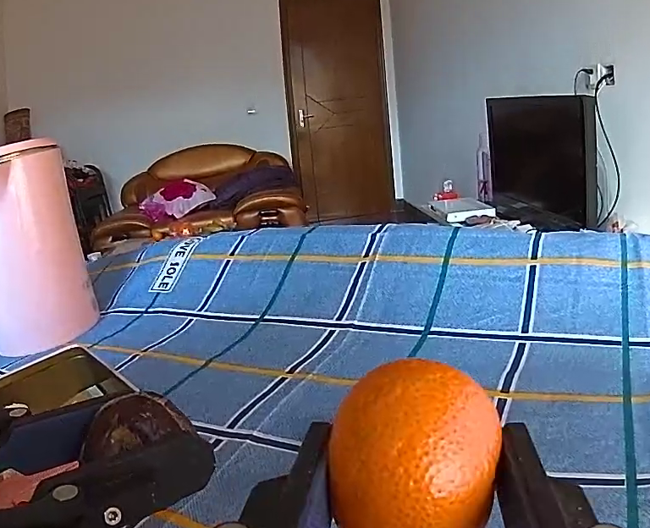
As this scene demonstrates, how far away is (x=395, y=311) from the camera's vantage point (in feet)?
1.420

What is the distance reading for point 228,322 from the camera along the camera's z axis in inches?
19.07

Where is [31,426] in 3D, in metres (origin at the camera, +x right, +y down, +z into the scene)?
(-0.098, 0.049, 0.144)

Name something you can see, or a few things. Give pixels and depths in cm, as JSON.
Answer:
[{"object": "checked cloth", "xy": [575, 330], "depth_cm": 36.0}]

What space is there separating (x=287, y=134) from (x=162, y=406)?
4.460 metres

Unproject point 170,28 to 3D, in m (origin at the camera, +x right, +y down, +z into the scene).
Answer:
(-1.398, -2.030, 4.057)

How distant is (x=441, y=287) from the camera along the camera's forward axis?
436mm

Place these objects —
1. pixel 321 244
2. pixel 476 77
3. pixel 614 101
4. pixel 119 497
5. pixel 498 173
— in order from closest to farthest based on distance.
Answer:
pixel 119 497
pixel 321 244
pixel 614 101
pixel 498 173
pixel 476 77

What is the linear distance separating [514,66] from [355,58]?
8.041 feet

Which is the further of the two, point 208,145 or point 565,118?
point 208,145

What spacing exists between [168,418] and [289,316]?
1.053 feet

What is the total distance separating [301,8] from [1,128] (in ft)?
9.436

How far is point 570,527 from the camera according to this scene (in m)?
0.071

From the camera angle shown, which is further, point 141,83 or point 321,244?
point 141,83

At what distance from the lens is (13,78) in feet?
12.907

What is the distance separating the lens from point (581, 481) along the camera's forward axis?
21.5 centimetres

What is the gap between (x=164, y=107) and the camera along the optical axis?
4210mm

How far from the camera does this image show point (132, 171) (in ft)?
14.085
